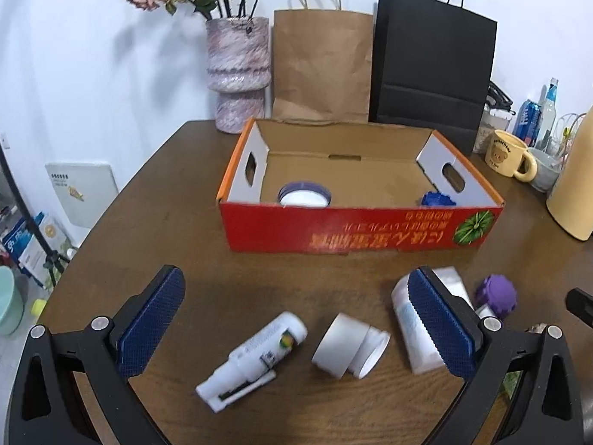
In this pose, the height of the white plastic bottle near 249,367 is 28 mm.
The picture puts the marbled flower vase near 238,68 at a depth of 436 mm.
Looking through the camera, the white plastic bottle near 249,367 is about 154 mm away.
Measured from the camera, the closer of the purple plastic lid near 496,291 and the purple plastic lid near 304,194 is the purple plastic lid near 496,291.
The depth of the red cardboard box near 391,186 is 391 mm.
